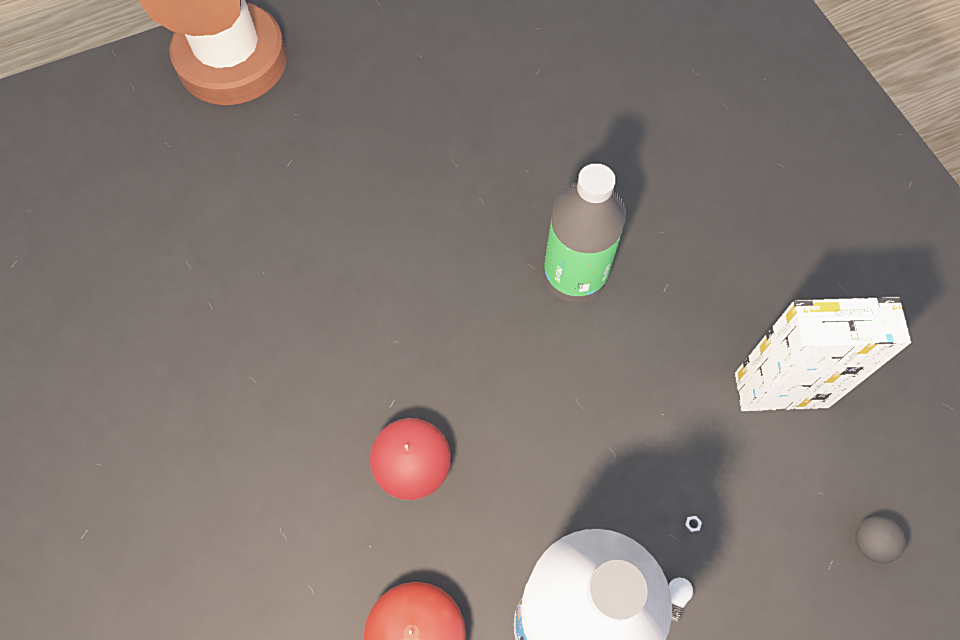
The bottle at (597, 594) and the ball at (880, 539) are 396 mm apart.
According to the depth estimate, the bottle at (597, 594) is 441 mm from the camera.
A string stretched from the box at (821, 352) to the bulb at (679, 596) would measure 238 mm.
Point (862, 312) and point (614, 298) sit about 252 mm from each other.
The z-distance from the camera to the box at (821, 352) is 662 mm.
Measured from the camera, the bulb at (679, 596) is 720 mm away.
